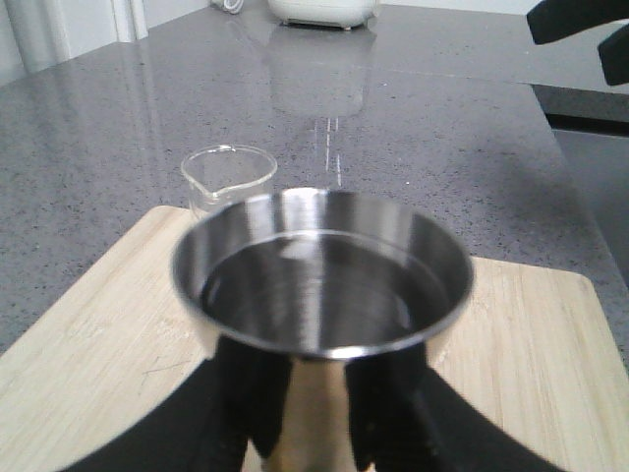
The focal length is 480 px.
What depth would a depth sensor at the camera report for the surface at (409, 364) (inches)? Just the number.
2.6
Please report the distance between the lens and the surface at (552, 80). Use inches. Just the number.
28.3
Quick one: the surface at (34, 324) nearer the lens than the surface at (0, 243)?
Yes
distance camera the surface at (447, 131)
Use inches. Just the number.
20.7
Is it the surface at (531, 115) or the surface at (537, 421) that's farther from the camera?
surface at (531, 115)
Using depth, how far is the surface at (552, 80) from the surface at (0, 243) (inches)? Just the number.
28.3
Any idea how far the surface at (531, 115) is from the surface at (34, 324) (inches)? Just the number.
21.6
